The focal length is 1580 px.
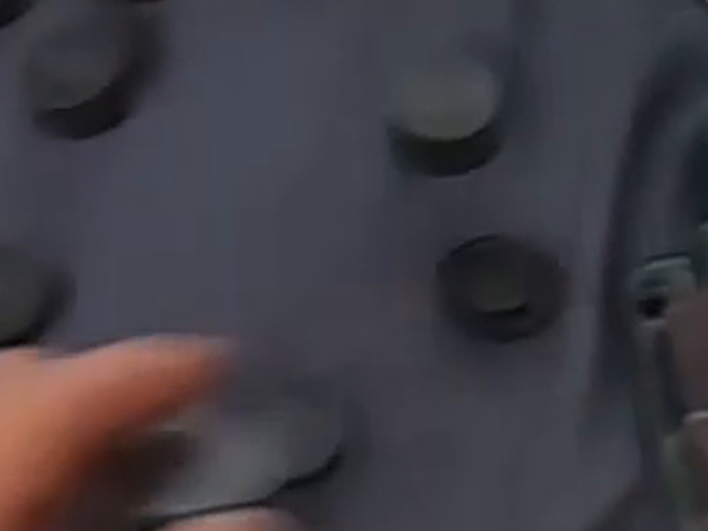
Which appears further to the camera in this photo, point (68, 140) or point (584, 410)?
point (68, 140)

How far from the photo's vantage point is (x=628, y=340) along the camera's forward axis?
0.434 metres

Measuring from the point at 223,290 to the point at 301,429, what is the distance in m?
0.054

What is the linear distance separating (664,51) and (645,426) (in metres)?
0.129

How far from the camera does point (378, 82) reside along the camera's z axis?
1.640 feet

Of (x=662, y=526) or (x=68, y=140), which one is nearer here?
(x=662, y=526)

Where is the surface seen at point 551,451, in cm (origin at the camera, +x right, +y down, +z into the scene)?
(5.0, 4.8, 41.6)

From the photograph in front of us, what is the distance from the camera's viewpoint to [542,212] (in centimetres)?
46.3

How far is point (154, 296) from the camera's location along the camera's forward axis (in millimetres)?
449

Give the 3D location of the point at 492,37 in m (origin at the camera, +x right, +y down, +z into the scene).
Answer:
(0.044, -0.072, 0.505)

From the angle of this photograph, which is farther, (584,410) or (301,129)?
(301,129)

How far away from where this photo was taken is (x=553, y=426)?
42.0 cm

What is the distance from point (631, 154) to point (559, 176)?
0.023 m

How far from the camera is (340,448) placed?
1.366 feet

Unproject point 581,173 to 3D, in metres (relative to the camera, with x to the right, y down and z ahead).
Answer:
(0.066, -0.027, 0.467)

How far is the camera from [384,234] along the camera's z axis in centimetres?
46.4

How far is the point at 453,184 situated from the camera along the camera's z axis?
47.5cm

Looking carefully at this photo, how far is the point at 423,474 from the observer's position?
0.413 meters

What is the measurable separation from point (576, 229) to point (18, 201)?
165 mm

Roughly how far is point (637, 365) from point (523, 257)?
48 mm

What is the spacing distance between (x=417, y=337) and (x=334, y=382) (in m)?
0.028
